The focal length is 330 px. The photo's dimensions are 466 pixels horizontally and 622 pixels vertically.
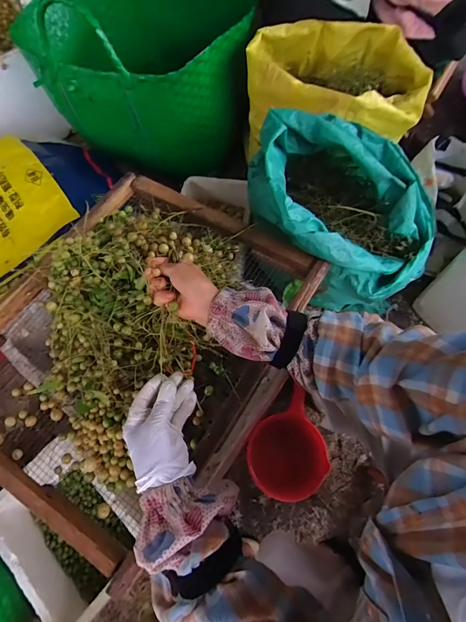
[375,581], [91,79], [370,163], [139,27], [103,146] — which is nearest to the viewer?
[375,581]

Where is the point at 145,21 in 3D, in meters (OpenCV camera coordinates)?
(-0.276, -0.910, 1.044)

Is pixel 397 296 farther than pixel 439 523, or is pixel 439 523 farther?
pixel 397 296

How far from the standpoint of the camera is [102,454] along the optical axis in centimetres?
49.5

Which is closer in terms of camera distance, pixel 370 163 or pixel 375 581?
pixel 375 581

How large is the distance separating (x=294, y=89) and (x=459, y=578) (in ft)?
2.810

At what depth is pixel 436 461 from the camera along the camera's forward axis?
0.274 meters

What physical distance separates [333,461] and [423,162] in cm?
80.9

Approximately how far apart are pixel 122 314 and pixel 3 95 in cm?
98.2

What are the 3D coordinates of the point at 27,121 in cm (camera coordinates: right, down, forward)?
(-67.4, -62.3, 109.1)

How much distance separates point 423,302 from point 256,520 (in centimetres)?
63.6

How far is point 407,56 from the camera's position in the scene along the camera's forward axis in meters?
0.776

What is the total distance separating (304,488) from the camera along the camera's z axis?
2.203ft

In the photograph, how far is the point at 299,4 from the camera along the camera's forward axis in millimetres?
793

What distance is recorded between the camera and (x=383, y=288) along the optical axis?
61.7 cm

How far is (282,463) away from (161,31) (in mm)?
1308

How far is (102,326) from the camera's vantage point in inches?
20.03

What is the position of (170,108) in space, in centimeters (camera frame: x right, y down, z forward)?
(-15.3, -49.6, 81.4)

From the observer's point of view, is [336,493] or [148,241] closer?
[148,241]

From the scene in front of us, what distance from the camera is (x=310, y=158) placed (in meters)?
0.751

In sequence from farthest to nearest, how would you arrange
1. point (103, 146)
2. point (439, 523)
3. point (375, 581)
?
point (103, 146), point (375, 581), point (439, 523)

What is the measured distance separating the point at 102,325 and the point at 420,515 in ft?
1.472

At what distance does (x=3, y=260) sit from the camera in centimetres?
78.7
